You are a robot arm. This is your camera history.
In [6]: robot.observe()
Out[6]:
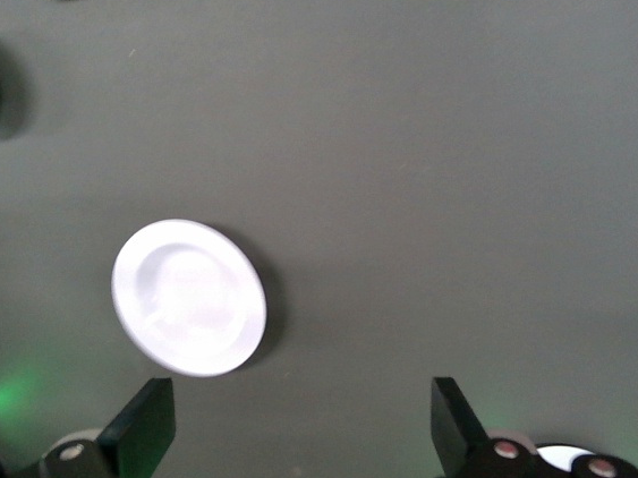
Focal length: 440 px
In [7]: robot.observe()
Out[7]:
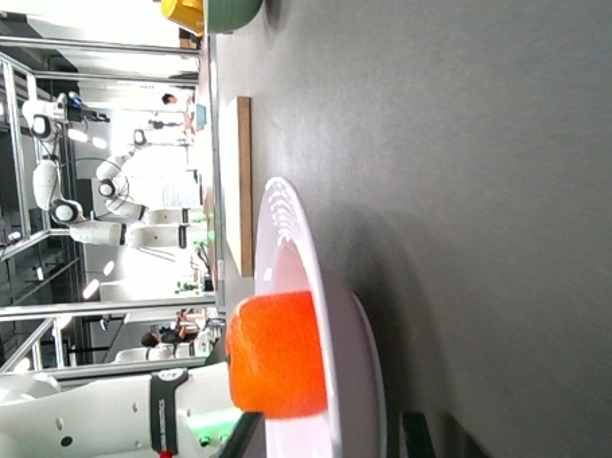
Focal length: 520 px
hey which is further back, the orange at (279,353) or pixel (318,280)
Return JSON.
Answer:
{"value": "orange at (279,353)"}
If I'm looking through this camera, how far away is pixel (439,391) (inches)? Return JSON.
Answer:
{"value_in": 6}
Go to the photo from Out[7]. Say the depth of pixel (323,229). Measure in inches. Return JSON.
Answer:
{"value_in": 12}
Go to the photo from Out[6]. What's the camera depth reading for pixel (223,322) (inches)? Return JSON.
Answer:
{"value_in": 23}
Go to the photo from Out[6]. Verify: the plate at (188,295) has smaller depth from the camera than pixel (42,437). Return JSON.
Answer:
{"value": true}
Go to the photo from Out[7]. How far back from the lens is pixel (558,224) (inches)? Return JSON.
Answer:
{"value_in": 4}
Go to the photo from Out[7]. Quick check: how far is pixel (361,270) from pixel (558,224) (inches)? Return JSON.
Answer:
{"value_in": 5}
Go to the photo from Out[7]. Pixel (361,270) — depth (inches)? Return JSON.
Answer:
{"value_in": 9}
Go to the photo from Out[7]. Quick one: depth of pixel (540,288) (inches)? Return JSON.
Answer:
{"value_in": 4}
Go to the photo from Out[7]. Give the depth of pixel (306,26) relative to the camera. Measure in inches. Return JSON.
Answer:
{"value_in": 14}
